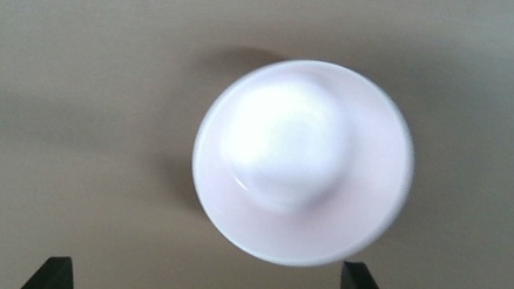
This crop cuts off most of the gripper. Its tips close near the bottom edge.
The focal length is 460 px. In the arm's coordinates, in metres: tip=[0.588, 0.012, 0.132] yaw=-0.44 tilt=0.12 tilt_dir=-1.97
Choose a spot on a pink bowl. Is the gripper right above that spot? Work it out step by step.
Pink bowl: at (303, 160)
Where the gripper would land: (218, 180)
Offset right in the image: about 0.054 m
Offset up in the image: about 0.005 m
Image right, in the arm's axes = (cos(yaw), sin(yaw)) = (cos(-0.44), sin(-0.44)) = (0.905, -0.426)
Image up, in the arm's axes = (-sin(yaw), cos(yaw)) = (0.426, 0.905)
Move = offset right * image right + offset up * image up = 0.054 * (0.905, -0.426) + 0.005 * (0.426, 0.905) = (0.051, -0.018) m
Target = tip + move = (0.588, 0.012) + (0.051, -0.018) = (0.639, -0.006) m
Length of the move = sqrt(0.051^2 + (-0.018)^2) = 0.054 m
Lined up (within 0.02 m)? 0.054 >= 0.02, so no
